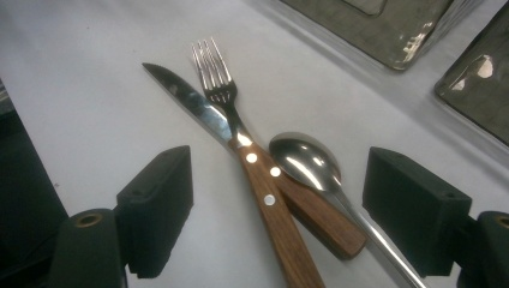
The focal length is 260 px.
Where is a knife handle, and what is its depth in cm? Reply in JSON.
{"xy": [280, 216], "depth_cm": 13.3}
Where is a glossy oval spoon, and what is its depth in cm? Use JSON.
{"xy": [303, 156], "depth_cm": 16.6}
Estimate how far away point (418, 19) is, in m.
0.16
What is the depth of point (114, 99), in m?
0.20
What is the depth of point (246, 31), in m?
0.23
